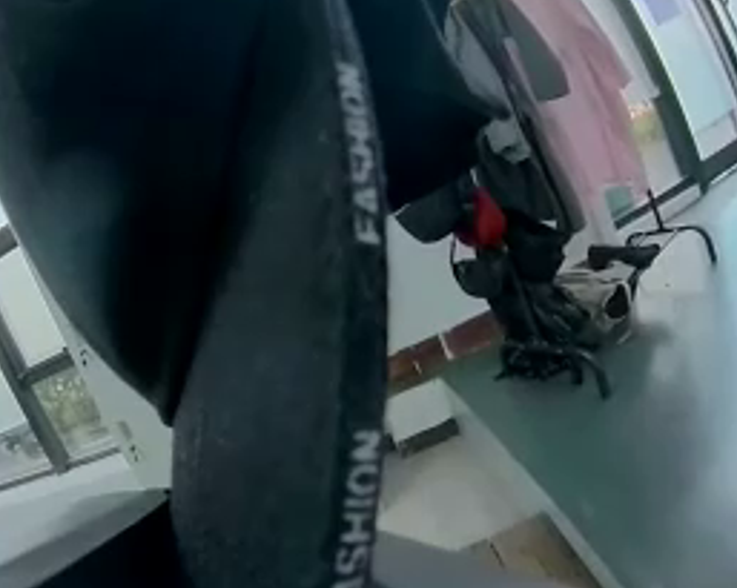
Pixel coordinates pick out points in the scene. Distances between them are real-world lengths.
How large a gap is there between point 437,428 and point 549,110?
1440 millimetres

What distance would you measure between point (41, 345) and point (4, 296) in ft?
1.313

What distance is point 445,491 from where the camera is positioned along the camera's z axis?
5.821ft

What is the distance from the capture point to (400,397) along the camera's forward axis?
2.063 m

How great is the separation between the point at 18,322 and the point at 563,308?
2.767 m

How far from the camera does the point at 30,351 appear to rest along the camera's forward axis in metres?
2.058

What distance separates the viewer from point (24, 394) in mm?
2031

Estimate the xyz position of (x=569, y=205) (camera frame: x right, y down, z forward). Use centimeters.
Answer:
(71.6, -30.1, 159.2)

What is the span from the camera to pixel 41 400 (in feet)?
6.950

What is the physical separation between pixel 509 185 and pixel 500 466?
0.963 meters

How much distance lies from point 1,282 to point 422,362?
8.061 feet

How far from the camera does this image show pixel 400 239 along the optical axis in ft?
6.761

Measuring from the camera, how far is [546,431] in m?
1.411

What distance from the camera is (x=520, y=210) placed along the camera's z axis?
1.510 meters

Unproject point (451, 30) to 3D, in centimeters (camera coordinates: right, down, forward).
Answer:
(33.0, -87.0, 141.7)

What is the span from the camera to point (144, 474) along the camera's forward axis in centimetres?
146.7

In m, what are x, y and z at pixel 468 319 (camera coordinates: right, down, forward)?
(0.478, 0.120, 2.184)
